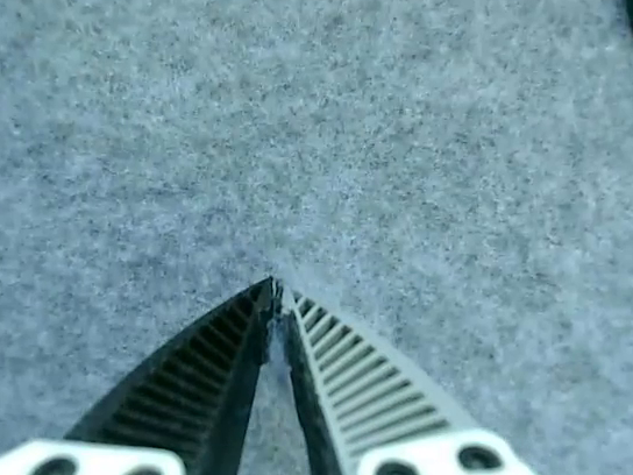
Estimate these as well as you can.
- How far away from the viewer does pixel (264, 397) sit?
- 13.1 centimeters.
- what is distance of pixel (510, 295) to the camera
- 13.5 centimeters.
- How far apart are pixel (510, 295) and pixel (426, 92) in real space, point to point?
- 5.6 centimeters.
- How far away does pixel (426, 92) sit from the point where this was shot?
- 13.7 centimeters.
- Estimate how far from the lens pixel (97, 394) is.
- 13.0 centimeters.
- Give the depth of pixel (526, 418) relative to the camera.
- 13.5 centimeters.
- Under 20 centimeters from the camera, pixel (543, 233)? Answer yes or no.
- Yes.
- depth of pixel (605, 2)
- 14.0 centimeters.
